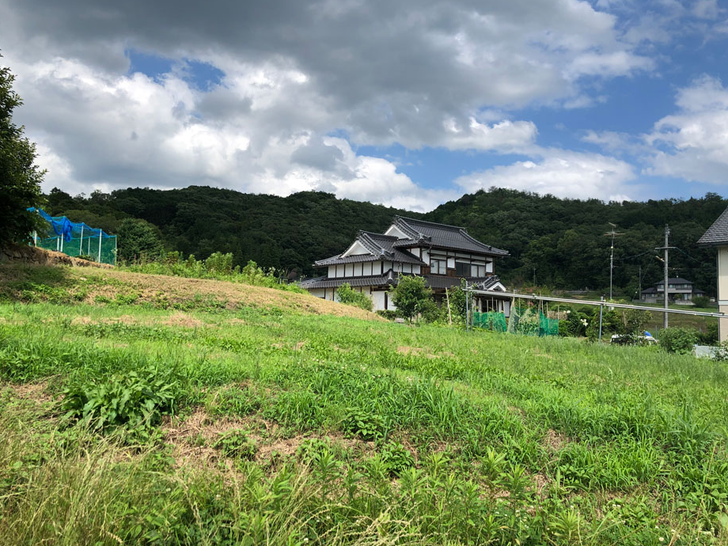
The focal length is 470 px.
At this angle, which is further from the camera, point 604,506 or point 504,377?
point 504,377

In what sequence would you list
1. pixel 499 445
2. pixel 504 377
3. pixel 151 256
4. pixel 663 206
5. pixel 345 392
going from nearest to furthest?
pixel 499 445, pixel 345 392, pixel 504 377, pixel 151 256, pixel 663 206

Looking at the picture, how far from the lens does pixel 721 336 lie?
17348mm

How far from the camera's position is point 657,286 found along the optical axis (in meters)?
50.6

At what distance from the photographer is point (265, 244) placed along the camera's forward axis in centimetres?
3727

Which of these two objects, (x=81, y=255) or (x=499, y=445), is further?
(x=81, y=255)

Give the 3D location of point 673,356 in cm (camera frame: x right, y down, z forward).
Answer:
(555, 149, 841)

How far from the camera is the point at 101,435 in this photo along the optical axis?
3074 millimetres

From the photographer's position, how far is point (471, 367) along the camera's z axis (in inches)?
216

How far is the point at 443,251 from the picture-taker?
105ft

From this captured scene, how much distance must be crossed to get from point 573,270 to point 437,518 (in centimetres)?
4513

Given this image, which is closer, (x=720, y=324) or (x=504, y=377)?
(x=504, y=377)

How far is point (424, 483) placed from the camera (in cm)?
271

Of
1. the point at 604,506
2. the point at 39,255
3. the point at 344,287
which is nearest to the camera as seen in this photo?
the point at 604,506

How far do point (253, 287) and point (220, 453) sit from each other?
11027 mm

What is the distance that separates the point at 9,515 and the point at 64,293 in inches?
324

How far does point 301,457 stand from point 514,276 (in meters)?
43.2

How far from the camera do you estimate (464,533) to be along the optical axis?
235 cm

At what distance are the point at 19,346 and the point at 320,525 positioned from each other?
11.9 feet

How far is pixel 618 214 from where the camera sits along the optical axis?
46633mm

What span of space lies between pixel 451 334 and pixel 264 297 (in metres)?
5.14

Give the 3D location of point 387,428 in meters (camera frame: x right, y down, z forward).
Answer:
(0.17, 1.10, 3.36)

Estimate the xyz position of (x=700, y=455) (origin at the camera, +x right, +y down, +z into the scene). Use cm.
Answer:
(238, 129, 332)
